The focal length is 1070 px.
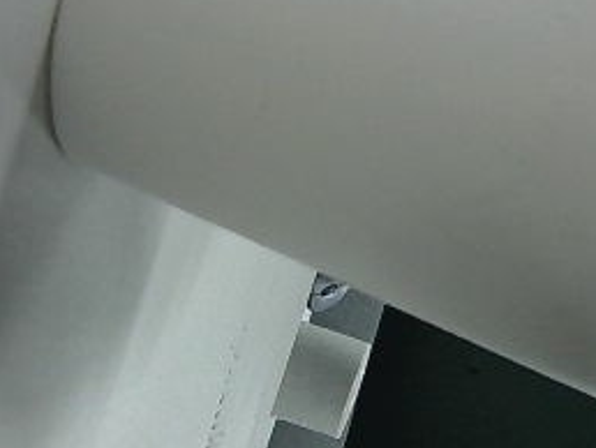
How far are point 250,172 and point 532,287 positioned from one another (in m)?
0.045

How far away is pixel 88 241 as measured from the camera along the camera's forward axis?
0.690 feet

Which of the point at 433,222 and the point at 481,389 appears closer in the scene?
the point at 433,222

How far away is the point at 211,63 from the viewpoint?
6.16 inches

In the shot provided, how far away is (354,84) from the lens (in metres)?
0.148

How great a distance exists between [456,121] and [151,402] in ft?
0.571

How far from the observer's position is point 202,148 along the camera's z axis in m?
0.162

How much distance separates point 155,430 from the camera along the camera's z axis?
0.309m

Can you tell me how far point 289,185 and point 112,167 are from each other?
0.037 metres

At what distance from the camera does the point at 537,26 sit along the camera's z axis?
141 millimetres

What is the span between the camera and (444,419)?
2.408 ft

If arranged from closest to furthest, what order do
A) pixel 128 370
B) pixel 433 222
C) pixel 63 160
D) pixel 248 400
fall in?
pixel 433 222 → pixel 63 160 → pixel 128 370 → pixel 248 400

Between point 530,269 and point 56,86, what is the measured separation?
0.258ft

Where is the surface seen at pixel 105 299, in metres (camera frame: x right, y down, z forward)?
(-0.040, 0.016, 0.230)

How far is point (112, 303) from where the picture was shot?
9.24 inches

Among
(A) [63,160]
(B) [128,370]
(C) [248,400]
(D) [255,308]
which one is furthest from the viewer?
(C) [248,400]

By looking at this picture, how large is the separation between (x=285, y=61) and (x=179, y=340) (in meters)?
0.163

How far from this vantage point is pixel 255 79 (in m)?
0.154

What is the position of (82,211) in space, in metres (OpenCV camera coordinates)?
(-0.039, -0.002, 0.202)

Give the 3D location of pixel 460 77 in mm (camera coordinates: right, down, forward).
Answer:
(22, -20, 142)

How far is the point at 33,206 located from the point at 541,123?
0.285 feet

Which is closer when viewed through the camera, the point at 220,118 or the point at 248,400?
the point at 220,118

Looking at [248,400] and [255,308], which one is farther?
[248,400]
